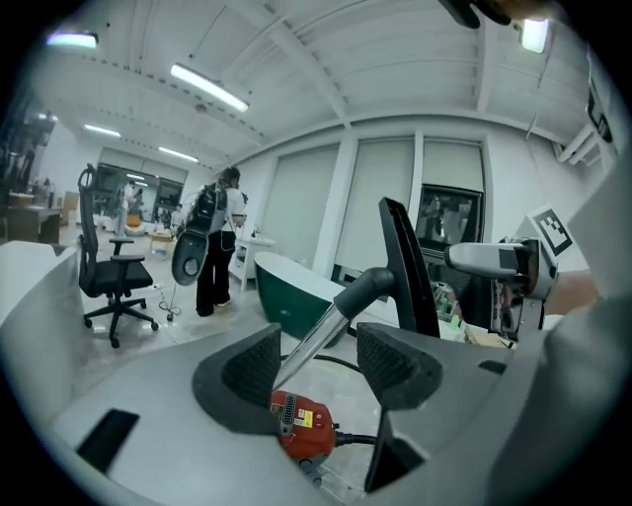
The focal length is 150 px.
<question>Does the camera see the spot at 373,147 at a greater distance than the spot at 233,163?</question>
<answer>no</answer>
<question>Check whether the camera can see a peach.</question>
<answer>no</answer>
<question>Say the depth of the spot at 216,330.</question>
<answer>approx. 107 cm</answer>
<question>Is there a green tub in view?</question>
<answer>yes</answer>
